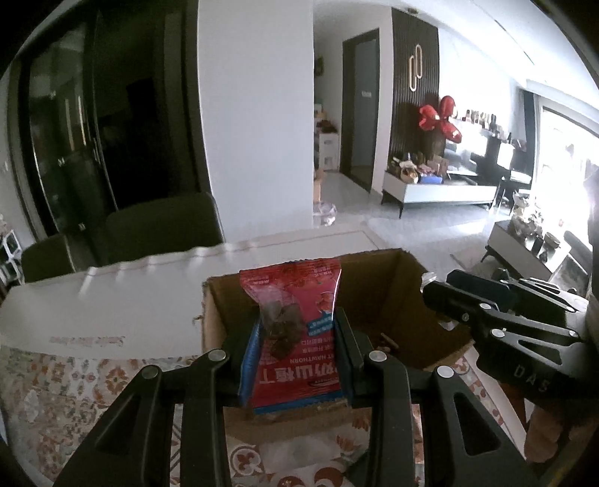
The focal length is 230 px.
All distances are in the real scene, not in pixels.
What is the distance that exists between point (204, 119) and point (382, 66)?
6.578 ft

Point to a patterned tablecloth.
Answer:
(75,393)

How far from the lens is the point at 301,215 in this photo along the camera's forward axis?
4.681 feet

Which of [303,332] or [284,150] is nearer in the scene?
[303,332]

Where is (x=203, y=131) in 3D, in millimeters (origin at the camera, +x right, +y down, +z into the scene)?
(-467, -618, 972)

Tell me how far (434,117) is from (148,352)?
2.714m

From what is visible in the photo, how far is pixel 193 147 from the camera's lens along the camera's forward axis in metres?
1.008

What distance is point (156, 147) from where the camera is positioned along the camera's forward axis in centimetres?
108.1

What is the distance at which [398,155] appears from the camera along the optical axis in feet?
6.966

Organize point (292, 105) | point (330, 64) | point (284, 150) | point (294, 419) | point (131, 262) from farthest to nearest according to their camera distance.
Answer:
point (330, 64) → point (284, 150) → point (292, 105) → point (131, 262) → point (294, 419)

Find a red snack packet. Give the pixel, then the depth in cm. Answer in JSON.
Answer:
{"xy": [296, 360], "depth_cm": 9.5}

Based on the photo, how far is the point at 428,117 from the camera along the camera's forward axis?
1.772 metres

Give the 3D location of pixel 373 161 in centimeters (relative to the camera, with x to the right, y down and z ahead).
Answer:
(89.0, -107.7, 241.6)

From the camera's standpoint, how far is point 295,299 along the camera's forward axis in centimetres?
10.4

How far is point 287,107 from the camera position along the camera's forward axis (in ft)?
3.341

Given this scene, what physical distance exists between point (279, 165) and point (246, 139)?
235 mm

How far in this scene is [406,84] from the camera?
1.633m

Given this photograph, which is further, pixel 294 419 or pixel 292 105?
pixel 292 105

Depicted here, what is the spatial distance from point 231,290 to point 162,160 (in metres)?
1.325

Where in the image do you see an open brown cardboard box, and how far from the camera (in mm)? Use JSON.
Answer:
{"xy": [378, 296], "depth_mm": 298}
